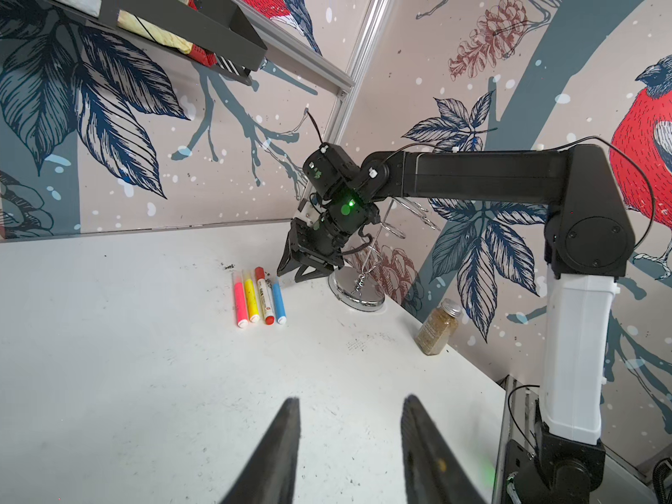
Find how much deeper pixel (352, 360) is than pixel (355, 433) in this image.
Just about 0.111 metres.

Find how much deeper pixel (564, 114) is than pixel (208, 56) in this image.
Just about 0.139 metres.

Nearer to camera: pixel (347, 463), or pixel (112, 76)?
I'd say pixel (347, 463).

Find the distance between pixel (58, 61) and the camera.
Around 0.413 metres.

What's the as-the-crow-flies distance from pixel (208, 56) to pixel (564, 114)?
I get 0.646 metres.

